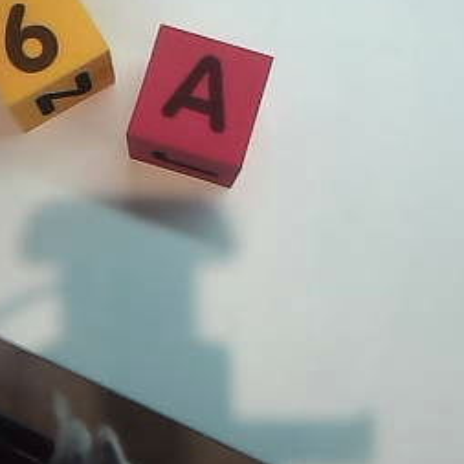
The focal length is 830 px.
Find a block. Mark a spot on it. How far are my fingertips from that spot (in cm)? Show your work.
Where the fingertips would meet: pixel (92, 457), depth: about 9.6 cm
Block: pixel (198, 103), depth: about 34.7 cm
Forward = object depth - fingertip depth = 34.7 - 9.6 = 25.1 cm
Right of the fingertips: about 2.1 cm
Down from the fingertips: about -4.9 cm
Distance = sqrt(forward^2 + right^2 + down^2) = sqrt(25.1^2 + 2.1^2 + (-4.9)^2) = 25.7 cm
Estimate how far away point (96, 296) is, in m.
0.379
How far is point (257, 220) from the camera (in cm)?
38.8
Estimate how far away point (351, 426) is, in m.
0.369
